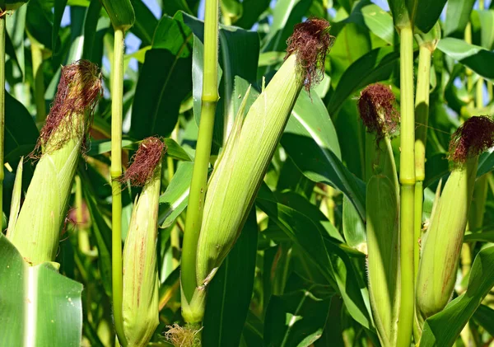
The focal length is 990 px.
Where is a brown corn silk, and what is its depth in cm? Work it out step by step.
Pixel: (310, 49)
Opposite edges: (308, 91), (311, 18)
Apparent span = sqrt((311 - 308)^2 + (91 - 18)^2) = 73 px
Real span: about 6.9 cm
Depth = focal length * real span / apparent span = 990 * 6.9 / 73 = 93.6 cm
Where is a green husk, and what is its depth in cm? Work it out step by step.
Pixel: (251, 155)
Opposite edges: (182, 313), (315, 19)
Apparent span = sqrt((315 - 182)^2 + (313 - 19)^2) = 323 px
Real span: about 29.9 cm
Depth = focal length * real span / apparent span = 990 * 29.9 / 323 = 91.6 cm
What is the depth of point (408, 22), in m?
0.99
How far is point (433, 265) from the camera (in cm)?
97.7
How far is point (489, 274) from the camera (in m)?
0.96
